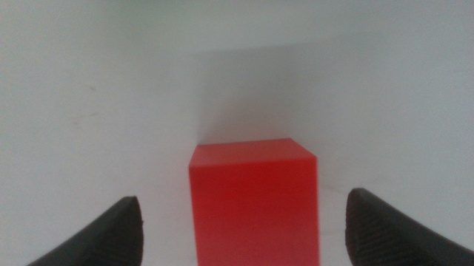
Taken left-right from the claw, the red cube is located 0.2cm right.
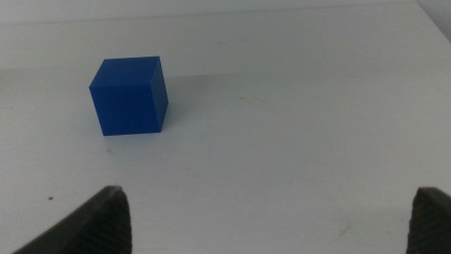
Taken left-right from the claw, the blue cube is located 10.5cm left.
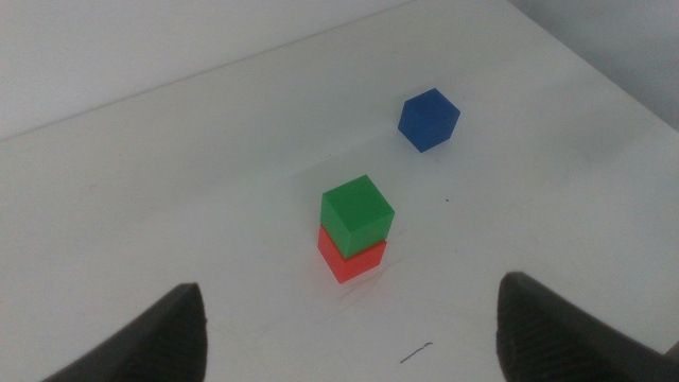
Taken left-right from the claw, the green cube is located 1.3cm right.
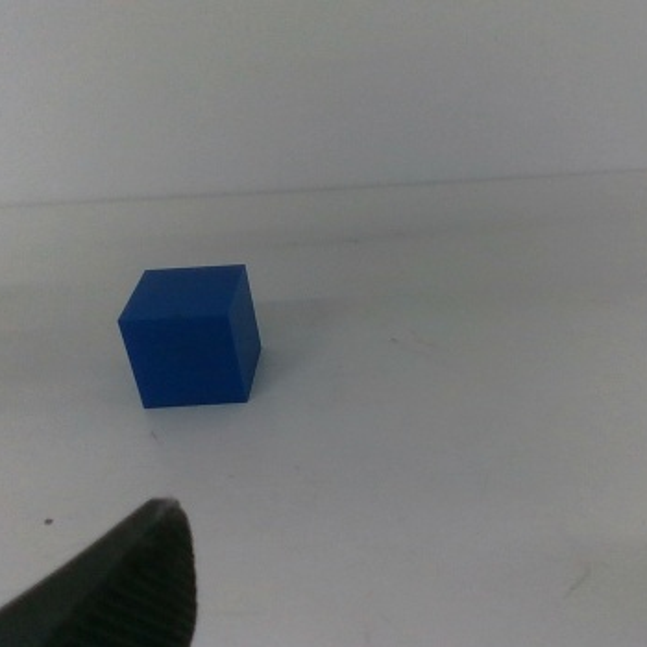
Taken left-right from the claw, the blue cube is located 10.7cm left.
